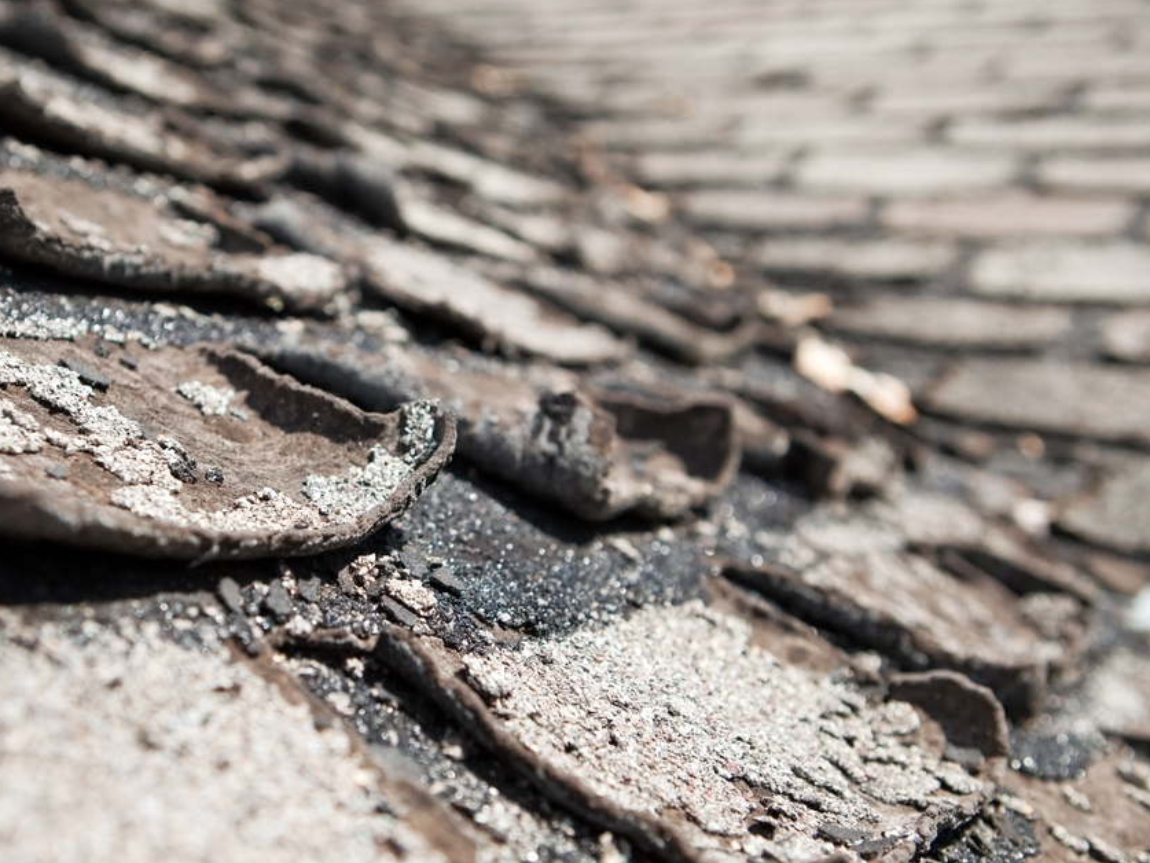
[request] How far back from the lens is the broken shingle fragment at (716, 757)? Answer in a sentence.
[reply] Seen from the camera, the broken shingle fragment at (716, 757) lies at a depth of 34.4 cm.
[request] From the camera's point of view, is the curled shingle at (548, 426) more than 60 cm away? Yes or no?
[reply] no
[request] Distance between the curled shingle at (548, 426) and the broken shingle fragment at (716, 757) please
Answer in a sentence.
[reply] The 3D distance between the curled shingle at (548, 426) and the broken shingle fragment at (716, 757) comes to 13.0 cm.
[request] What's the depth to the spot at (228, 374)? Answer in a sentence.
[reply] The estimated depth of the spot at (228, 374) from the camera is 41.2 cm.
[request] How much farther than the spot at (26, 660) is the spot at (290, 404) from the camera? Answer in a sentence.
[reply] The front-to-back separation from the spot at (26, 660) back to the spot at (290, 404) is 12.4 cm.
